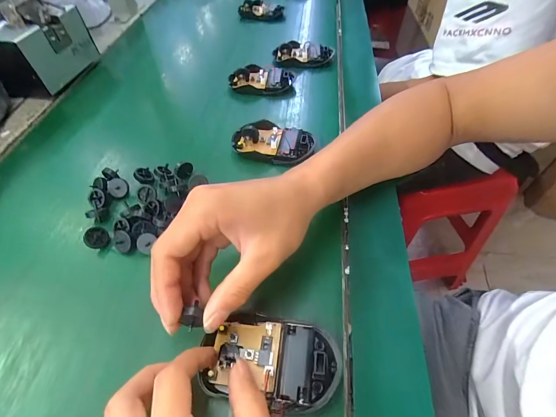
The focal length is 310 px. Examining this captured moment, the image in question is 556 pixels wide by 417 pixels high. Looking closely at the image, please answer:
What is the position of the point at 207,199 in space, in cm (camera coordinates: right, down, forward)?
(-4.3, -0.5, 18.8)

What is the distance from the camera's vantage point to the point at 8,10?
1.306 ft

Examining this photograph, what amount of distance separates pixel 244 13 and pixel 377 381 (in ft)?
2.15

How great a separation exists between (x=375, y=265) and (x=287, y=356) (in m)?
0.11

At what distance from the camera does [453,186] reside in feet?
2.30

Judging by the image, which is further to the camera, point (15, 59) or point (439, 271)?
point (439, 271)

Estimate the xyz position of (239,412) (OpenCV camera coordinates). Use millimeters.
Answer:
(-21, 113, 169)

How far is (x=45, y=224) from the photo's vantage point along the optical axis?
725 millimetres

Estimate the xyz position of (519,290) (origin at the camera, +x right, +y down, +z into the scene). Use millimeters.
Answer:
(831, 281, 1053)

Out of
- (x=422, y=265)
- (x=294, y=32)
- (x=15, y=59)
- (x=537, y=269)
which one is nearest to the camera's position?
(x=15, y=59)

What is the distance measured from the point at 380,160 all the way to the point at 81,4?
0.67 meters

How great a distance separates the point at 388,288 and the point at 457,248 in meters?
0.99

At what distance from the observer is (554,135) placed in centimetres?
25.6

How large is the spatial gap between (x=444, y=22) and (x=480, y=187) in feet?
1.32

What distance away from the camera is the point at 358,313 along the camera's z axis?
0.875 ft

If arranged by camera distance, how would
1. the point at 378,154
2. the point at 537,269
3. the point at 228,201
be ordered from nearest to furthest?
the point at 228,201 < the point at 378,154 < the point at 537,269

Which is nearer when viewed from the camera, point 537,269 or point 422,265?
point 422,265

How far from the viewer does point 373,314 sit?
26.5cm

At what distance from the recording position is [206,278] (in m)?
0.23

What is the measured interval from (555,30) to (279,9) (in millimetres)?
442

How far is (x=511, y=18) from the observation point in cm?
39.5

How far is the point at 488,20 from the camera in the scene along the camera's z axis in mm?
409
